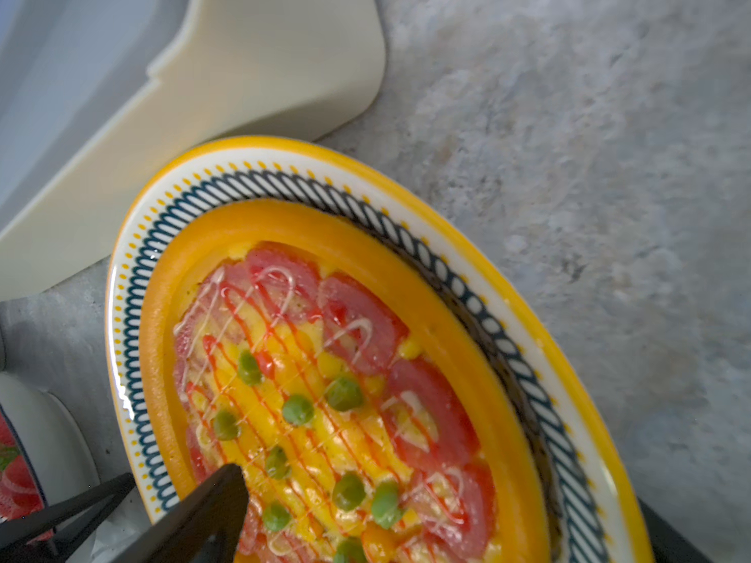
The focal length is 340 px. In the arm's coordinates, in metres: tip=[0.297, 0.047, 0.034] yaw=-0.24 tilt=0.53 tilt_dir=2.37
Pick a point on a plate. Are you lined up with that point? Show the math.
Plate: pixel (236, 169)
Going straight down, the gripper lands at: (419, 482)
Error right in the image ~ -0.043 m
Error up in the image ~ 0.078 m
Image right, in the arm's axes = (cos(yaw), sin(yaw)) = (cos(-0.24), sin(-0.24)) = (0.971, -0.238)
Image up, in the arm's axes = (-sin(yaw), cos(yaw)) = (0.238, 0.971)
Move = error right * image right + error up * image up = -0.043 * (0.971, -0.238) + 0.078 * (0.238, 0.971) = (-0.023, 0.086) m
New position = tip + move = (0.297, 0.047) + (-0.023, 0.086) = (0.274, 0.133) m
Length of the move = sqrt((-0.023)**2 + 0.086**2) = 0.089 m
Lined up (within 0.02 m)? 0.089 >= 0.02, so no
